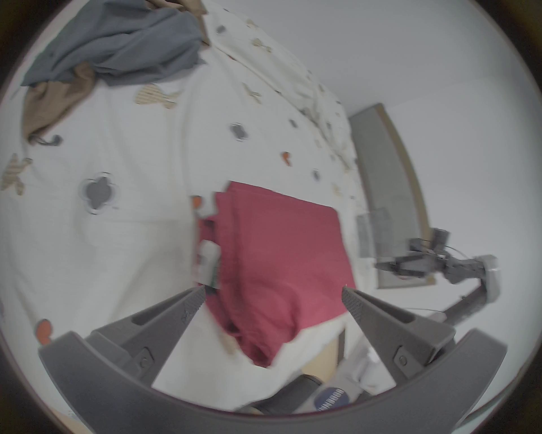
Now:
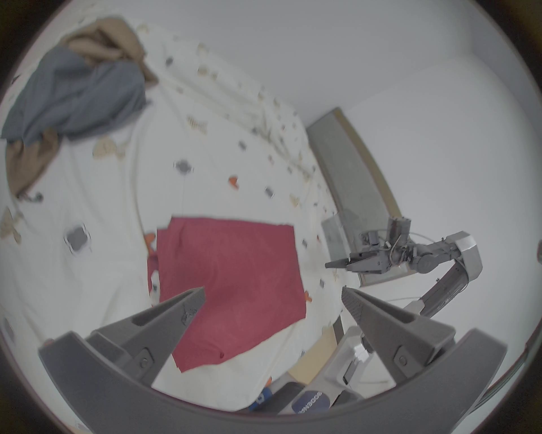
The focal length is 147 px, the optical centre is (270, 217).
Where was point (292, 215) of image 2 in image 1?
[336, 203]
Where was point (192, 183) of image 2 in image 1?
[247, 150]
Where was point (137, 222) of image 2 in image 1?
[185, 180]
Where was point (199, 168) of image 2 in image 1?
[254, 136]
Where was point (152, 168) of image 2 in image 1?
[206, 125]
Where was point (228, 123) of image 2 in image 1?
[279, 98]
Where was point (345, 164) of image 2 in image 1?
[382, 162]
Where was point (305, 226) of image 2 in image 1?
[343, 218]
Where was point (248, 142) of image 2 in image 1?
[298, 122]
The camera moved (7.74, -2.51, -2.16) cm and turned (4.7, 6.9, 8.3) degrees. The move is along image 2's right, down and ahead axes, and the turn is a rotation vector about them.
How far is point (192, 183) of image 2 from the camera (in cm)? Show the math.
Match in image 1: (247, 150)
Lens distortion: too large to triangulate
Estimated depth ≈ 29.7 cm
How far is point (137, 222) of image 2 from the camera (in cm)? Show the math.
Match in image 1: (185, 180)
Lens distortion: too large to triangulate
Estimated depth ≈ 19.0 cm
